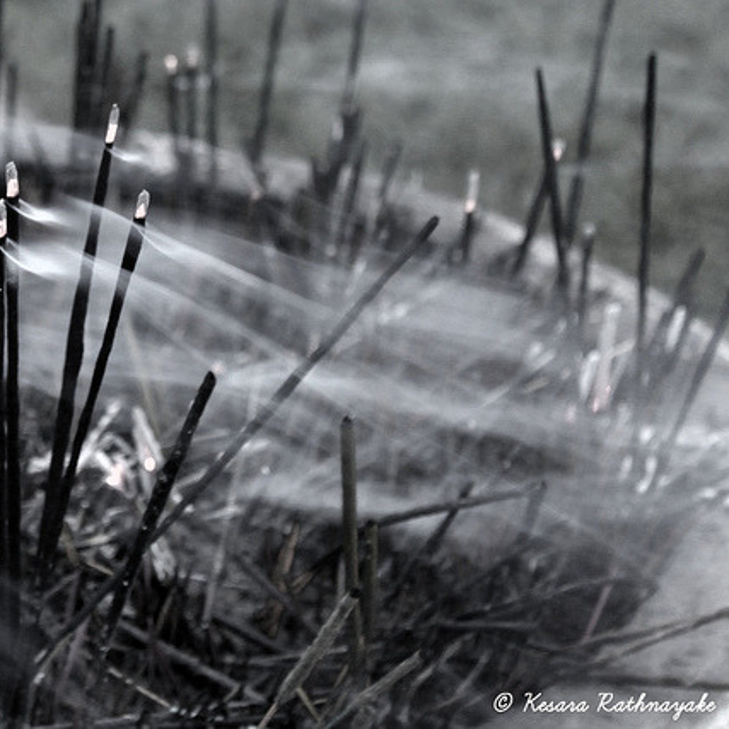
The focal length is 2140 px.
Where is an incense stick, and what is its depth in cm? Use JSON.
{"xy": [70, 373], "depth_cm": 56.3}
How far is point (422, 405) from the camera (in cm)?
78.5
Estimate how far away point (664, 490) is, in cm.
69.7
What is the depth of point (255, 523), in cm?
73.7
